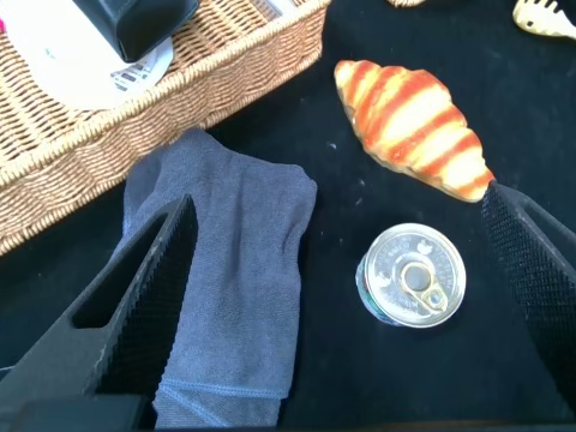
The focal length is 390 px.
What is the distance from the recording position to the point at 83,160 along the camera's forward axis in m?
0.24

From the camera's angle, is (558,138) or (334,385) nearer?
(334,385)

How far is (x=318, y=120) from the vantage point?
12.38 inches

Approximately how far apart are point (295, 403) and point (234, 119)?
0.694ft

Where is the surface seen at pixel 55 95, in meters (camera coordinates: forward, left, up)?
(0.291, 0.170, 0.089)

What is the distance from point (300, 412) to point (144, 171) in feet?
0.63

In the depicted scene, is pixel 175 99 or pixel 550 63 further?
pixel 550 63

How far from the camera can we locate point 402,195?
0.976 feet

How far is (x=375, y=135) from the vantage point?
0.28 metres

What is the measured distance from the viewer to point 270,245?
26.3cm

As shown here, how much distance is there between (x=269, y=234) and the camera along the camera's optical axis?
265mm

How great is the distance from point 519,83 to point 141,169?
33.5 centimetres

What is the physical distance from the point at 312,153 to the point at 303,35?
0.290ft

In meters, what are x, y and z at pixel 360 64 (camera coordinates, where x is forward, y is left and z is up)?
(0.302, -0.058, 0.120)

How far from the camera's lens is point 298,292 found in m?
0.26

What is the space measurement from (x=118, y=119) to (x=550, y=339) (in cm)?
23.5

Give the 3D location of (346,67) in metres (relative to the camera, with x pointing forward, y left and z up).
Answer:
(0.303, -0.046, 0.117)

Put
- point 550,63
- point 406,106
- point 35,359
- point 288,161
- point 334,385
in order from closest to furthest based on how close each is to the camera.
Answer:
point 35,359 → point 334,385 → point 406,106 → point 288,161 → point 550,63

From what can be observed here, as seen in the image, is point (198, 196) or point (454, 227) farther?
point (454, 227)

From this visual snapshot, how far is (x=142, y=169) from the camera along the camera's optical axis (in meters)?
0.28

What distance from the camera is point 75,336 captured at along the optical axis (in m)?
0.07

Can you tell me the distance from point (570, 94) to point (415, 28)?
0.16 metres

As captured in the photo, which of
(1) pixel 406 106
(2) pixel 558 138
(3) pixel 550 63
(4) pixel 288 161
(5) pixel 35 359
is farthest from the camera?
(3) pixel 550 63
